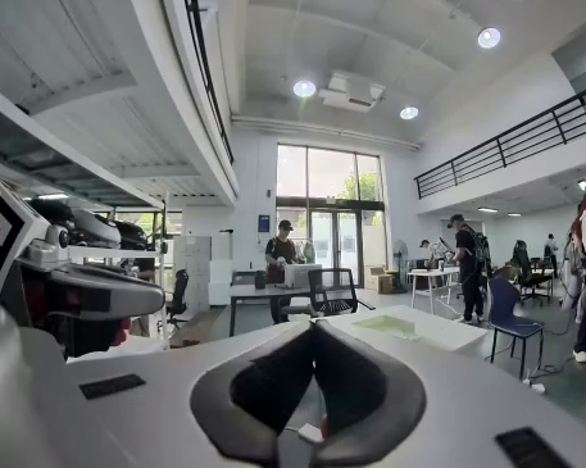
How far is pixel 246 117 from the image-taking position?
5.153 m

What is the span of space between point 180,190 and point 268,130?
311.1 centimetres

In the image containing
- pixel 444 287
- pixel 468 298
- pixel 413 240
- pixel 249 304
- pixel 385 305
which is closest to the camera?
pixel 468 298

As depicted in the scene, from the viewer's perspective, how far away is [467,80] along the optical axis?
3.418 meters

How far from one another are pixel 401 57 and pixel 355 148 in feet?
10.499

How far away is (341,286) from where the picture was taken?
2086 millimetres

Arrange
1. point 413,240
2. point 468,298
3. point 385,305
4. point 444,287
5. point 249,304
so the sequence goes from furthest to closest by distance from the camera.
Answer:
point 413,240 > point 249,304 > point 385,305 > point 444,287 > point 468,298

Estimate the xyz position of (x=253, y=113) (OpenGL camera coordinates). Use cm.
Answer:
(-129.7, 370.2, -541.9)

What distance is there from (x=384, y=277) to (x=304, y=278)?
3611mm

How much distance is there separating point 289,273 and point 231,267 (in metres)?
2.828

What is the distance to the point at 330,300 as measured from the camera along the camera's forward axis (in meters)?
2.015

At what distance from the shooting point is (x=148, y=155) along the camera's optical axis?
110.66 inches

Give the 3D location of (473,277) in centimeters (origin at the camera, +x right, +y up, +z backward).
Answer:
(252.6, -65.3, -205.9)

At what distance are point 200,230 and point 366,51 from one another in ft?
21.532

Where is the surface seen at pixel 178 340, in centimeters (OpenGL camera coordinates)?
(-192.4, -176.6, -284.8)

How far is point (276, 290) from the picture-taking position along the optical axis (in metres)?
2.374

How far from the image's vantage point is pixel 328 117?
5.698 metres

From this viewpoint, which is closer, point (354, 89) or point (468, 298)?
point (468, 298)

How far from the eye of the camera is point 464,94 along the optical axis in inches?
145.02

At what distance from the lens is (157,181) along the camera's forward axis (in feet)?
13.048

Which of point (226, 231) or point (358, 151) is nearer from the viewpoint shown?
point (226, 231)

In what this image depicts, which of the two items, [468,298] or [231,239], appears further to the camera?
[231,239]

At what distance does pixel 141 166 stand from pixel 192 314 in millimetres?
3456
